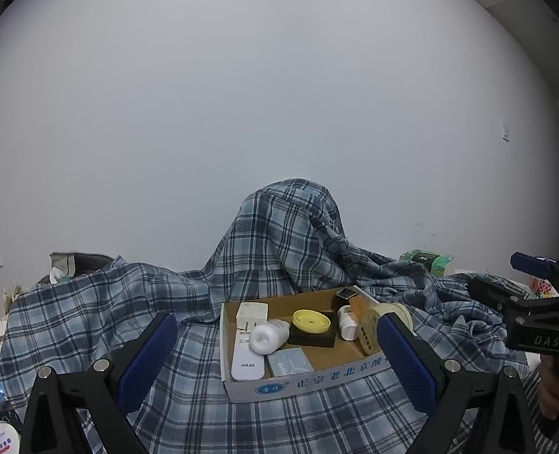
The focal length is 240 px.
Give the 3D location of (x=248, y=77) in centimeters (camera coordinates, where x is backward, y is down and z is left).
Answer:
(-46.9, -34.2, 6.8)

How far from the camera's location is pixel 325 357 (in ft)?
0.934

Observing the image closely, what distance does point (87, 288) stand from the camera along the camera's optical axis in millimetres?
285

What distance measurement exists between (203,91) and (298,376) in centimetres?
54.9

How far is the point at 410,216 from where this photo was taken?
613 mm

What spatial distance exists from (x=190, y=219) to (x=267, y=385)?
1.259 ft

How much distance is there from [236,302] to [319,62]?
0.572 m

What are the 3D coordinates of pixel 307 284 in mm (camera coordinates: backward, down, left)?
(-395, 97, -46)

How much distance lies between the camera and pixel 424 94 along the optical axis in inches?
22.12

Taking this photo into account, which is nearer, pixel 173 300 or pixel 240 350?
pixel 240 350

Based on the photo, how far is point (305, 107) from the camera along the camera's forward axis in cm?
50.7

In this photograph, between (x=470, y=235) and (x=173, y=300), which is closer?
(x=173, y=300)

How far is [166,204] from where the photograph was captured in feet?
1.565

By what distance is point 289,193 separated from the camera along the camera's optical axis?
39.7cm

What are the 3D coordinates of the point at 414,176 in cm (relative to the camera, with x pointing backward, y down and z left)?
(-59.6, -14.9, -38.1)

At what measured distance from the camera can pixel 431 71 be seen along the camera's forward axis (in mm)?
553

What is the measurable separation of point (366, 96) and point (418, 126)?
189 mm

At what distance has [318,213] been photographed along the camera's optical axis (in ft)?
1.305

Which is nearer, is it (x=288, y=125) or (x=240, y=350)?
(x=240, y=350)

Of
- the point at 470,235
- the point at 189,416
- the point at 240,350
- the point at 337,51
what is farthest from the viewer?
the point at 470,235

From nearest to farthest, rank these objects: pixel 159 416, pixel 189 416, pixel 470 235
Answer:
1. pixel 159 416
2. pixel 189 416
3. pixel 470 235

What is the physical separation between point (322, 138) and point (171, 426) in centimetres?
58.7

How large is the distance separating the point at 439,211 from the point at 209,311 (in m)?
0.702
